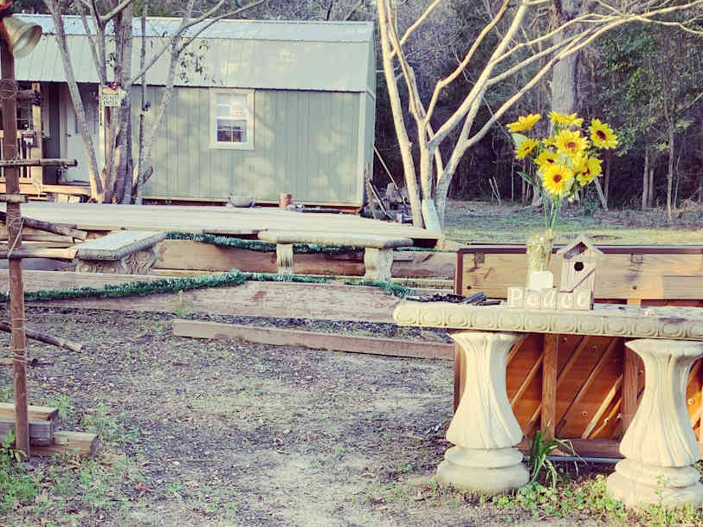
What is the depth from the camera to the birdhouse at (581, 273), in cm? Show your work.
Edge pixels: (582, 238), (576, 309)
Real span parallel to the image plane ≈ 34.5 cm
Apparent span = √((582 - 576)² + (309 - 238)²) = 71 px
Focal length ≈ 980 px
Distance = focal length × real span / apparent span = 980 × 34.5 / 71 = 476.2 cm
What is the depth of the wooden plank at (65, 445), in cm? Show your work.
Edge pixels: (32, 445), (98, 447)
Real span parallel to the image plane ≈ 33.4 cm
Apparent span = √((98 - 32)² + (447 - 445)²) = 66 px
Distance = focal length × real span / apparent span = 980 × 33.4 / 66 = 495.9 cm
